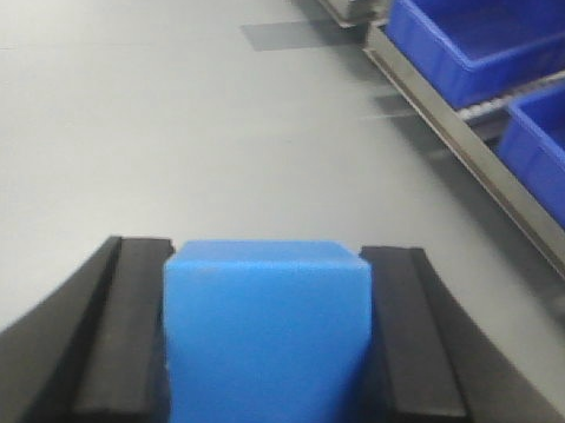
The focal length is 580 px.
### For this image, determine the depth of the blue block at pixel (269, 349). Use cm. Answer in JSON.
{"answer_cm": 10.5}

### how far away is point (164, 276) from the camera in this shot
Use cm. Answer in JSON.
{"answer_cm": 10.3}

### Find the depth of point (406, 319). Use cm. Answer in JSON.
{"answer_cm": 10.1}

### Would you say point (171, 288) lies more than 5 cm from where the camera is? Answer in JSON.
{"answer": true}

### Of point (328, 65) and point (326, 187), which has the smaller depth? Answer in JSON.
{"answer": "point (326, 187)"}

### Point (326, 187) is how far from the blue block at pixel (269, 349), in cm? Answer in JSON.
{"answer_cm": 146.4}

